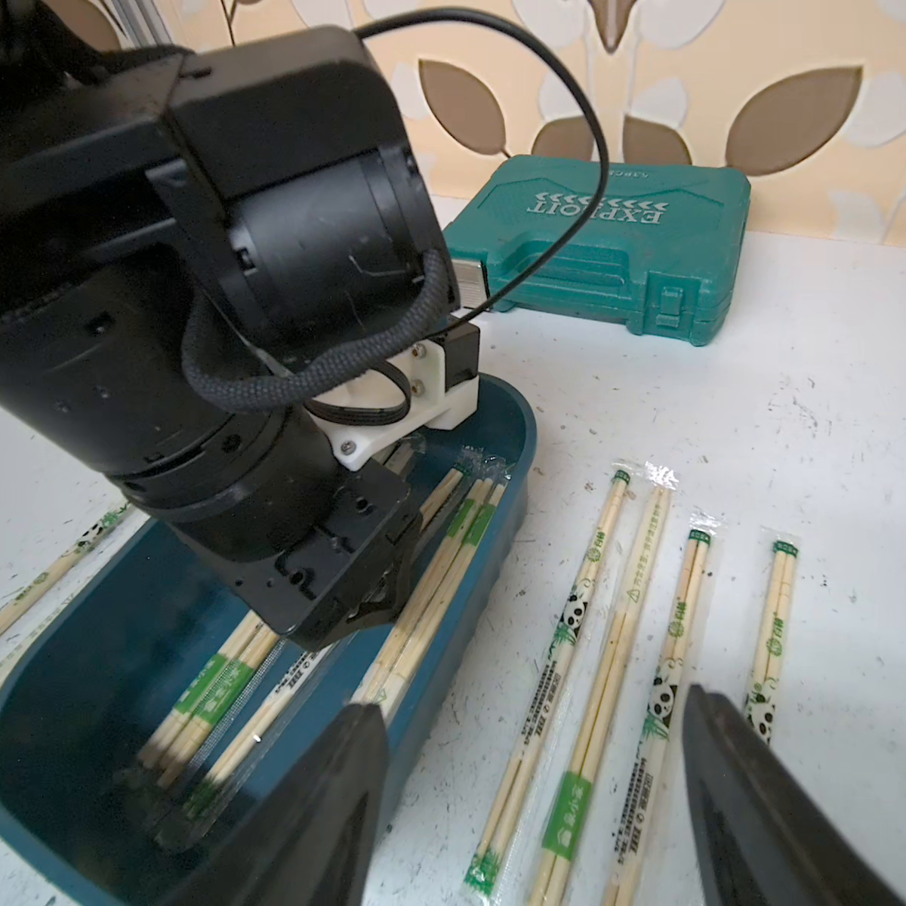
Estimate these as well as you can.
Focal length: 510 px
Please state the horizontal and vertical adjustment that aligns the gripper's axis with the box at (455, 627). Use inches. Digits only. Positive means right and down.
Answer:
(-1.2, 2.8)
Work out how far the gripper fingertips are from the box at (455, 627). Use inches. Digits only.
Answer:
4.9
